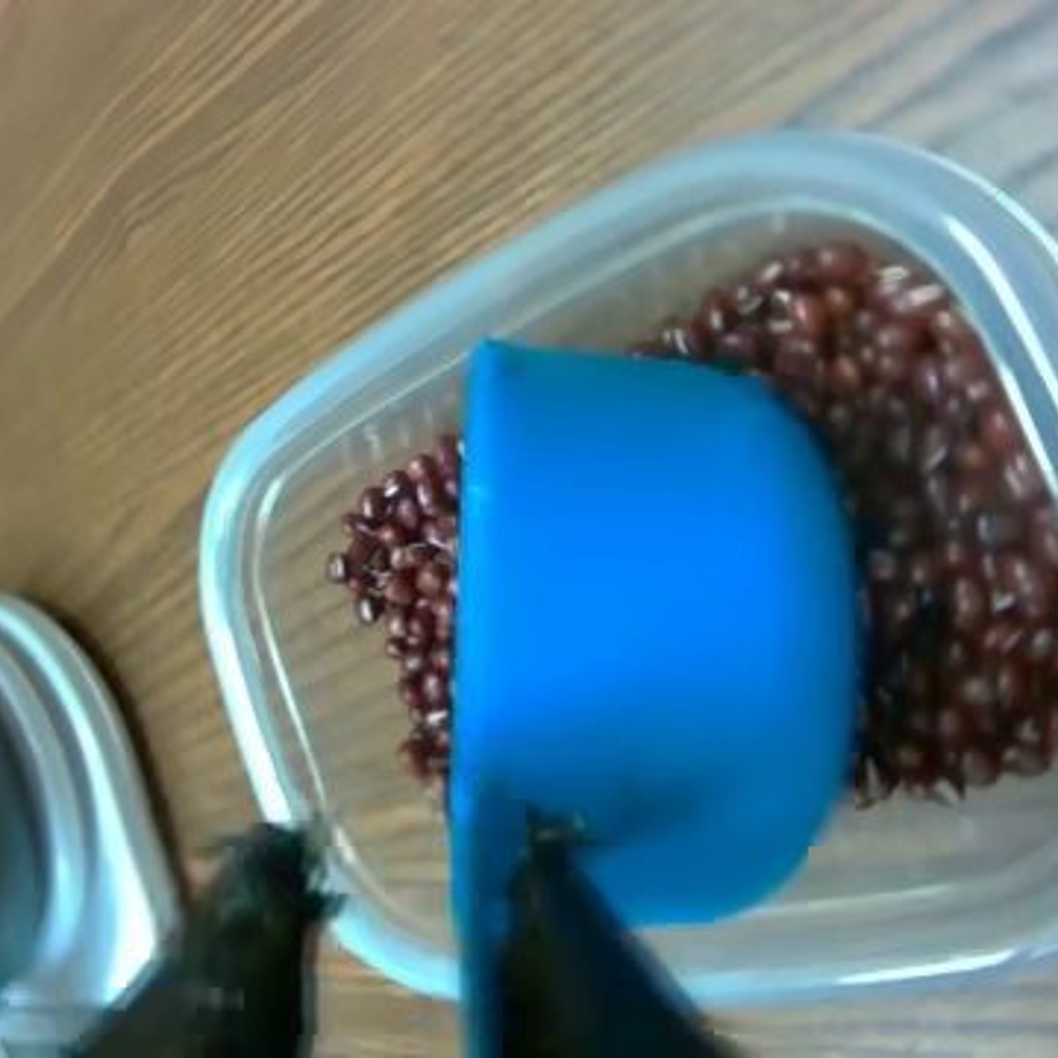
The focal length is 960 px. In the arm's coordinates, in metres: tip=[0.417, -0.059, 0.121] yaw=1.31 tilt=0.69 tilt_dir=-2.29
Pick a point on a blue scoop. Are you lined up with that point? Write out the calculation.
Blue scoop: at (603, 518)
Going straight down, the gripper lands at: (794, 621)
Offset right in the image ≈ 0.001 m
Offset up in the image ≈ 0.031 m
Image right, in the arm's axes = (cos(yaw), sin(yaw)) = (cos(1.31), sin(1.31)) = (0.258, 0.966)
Image up, in the arm's axes = (-sin(yaw), cos(yaw)) = (-0.966, 0.258)
Move = offset right × image right + offset up × image up = 0.001 × (0.258, 0.966) + 0.031 × (-0.966, 0.258) = (-0.030, 0.009) m
Goal = tip + move = (0.417, -0.059) + (-0.030, 0.009) = (0.387, -0.050) m
Distance to move = √((-0.030)² + 0.009²) = 0.031 m
Lined up (within 0.02 m)? 0.031 ≥ 0.02, so no
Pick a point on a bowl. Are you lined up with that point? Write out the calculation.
Bowl: at (944, 891)
Going straight down, the gripper lands at: (794, 621)
Offset right in the image ≈ 0.039 m
Offset up in the image ≈ -0.019 m
Image right, in the arm's axes = (cos(yaw), sin(yaw)) = (cos(1.31), sin(1.31)) = (0.258, 0.966)
Image up, in the arm's axes = (-sin(yaw), cos(yaw)) = (-0.966, 0.258)
Move = offset right × image right + offset up × image up = 0.039 × (0.258, 0.966) + (-0.019) × (-0.966, 0.258) = (0.028, 0.033) m
Goal = tip + move = (0.417, -0.059) + (0.028, 0.033) = (0.445, -0.026) m
Distance to move = √(0.028² + 0.033²) = 0.043 m
Lined up (within 0.02 m)? 0.043 ≥ 0.02, so no
